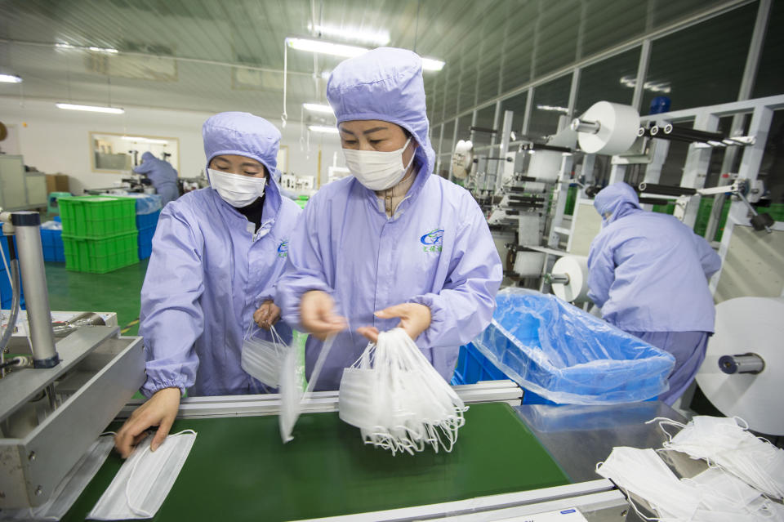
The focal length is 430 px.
[request] 100 mm wide hole, the purple hooded cap at (384, 93) pass or not
[reply] no
[request] The bundle of white face masks at (399, 397) — depth in mm?
[reply] Looks like 670 mm.
[request] The bundle of white face masks at (399, 397) width in mm?
[reply] About 203 mm across.
